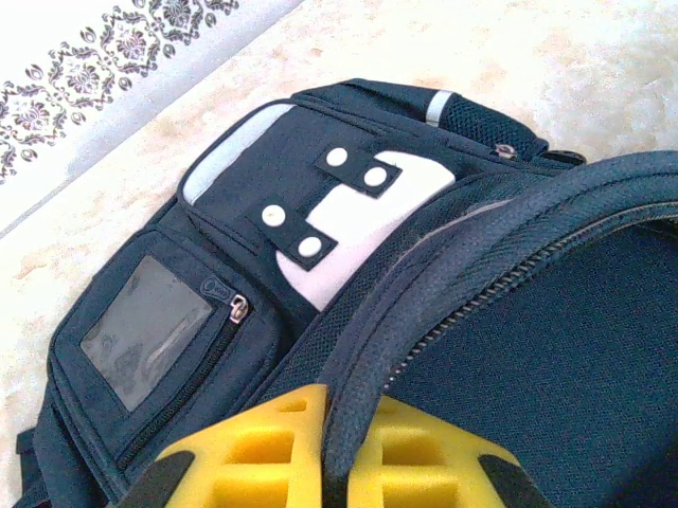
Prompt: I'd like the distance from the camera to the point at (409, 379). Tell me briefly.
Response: The camera is 186 millimeters from the point at (409, 379).

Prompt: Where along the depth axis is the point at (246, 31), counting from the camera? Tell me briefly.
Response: I'd estimate 500 millimeters.

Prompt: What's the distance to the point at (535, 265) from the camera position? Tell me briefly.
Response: Estimated at 68 millimeters.

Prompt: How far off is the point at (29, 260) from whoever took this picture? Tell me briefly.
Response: Depth: 405 millimeters.

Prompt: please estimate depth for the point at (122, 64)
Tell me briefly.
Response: Around 424 millimeters.

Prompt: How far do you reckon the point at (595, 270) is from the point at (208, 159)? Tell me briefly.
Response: That's roughly 250 millimeters.

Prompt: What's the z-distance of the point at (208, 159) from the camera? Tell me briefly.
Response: The depth is 301 millimeters.

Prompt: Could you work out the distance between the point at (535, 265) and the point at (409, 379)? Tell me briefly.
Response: approx 130 millimeters

